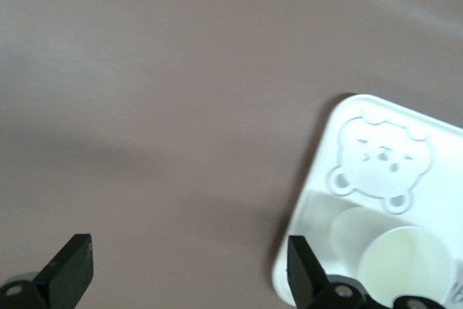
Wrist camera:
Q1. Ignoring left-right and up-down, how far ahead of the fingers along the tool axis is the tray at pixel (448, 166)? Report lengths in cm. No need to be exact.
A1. 17 cm.

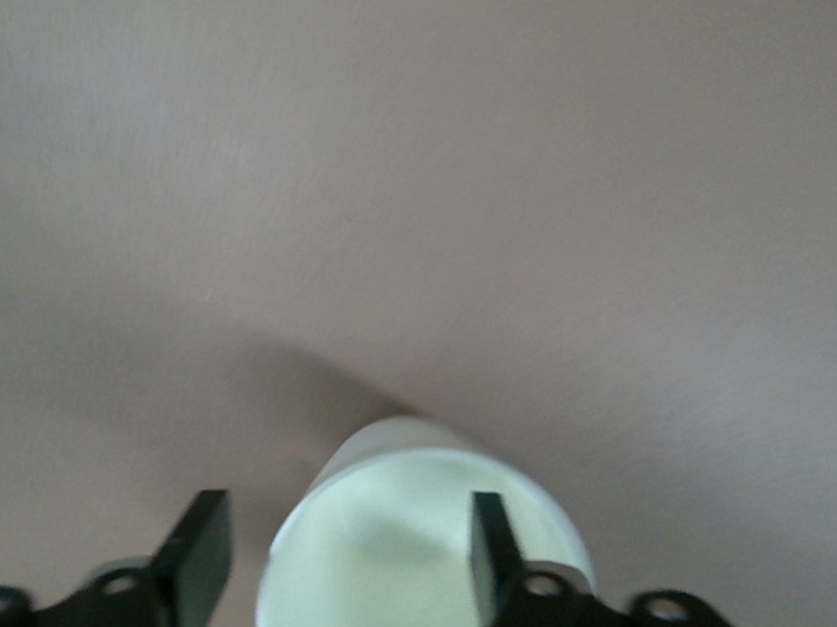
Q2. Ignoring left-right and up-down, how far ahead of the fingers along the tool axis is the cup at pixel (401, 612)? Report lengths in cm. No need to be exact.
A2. 4 cm.

